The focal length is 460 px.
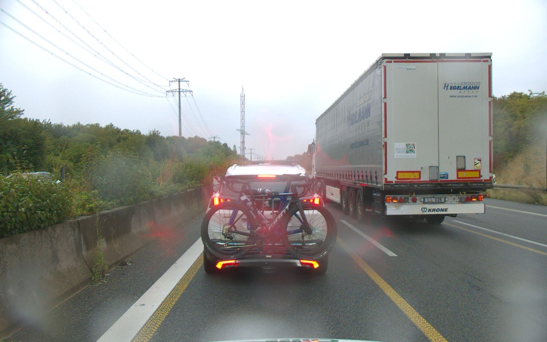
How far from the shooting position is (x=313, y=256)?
572 cm

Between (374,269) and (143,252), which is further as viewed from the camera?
(143,252)

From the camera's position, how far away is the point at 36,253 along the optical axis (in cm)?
497

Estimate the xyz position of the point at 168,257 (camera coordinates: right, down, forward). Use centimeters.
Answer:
(-190, 148, 800)

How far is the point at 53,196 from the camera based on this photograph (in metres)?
5.47

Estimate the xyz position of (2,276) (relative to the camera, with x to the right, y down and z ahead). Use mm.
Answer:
(-2585, 970, 4319)

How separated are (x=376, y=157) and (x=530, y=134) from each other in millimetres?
30948

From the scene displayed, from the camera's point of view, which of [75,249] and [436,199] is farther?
[436,199]

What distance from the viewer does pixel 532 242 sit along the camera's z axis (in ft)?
32.3

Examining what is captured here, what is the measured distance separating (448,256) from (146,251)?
5479 mm

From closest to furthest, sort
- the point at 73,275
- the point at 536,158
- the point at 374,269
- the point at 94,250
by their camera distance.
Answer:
the point at 73,275, the point at 94,250, the point at 374,269, the point at 536,158

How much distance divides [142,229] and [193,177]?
862 centimetres

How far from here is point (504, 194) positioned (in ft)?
81.5

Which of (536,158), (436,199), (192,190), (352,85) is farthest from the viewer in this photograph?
(536,158)

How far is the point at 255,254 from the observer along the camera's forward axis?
17.8ft

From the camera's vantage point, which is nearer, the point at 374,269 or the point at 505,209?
the point at 374,269

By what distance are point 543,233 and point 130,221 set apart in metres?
9.71

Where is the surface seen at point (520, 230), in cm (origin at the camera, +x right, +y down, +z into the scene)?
(617, 152, 1172)

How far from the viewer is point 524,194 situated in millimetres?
22630

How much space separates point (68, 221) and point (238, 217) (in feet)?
7.10

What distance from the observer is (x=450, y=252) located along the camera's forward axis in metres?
8.56

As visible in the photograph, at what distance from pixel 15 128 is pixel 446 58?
131 feet

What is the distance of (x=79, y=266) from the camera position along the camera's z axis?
5.97m
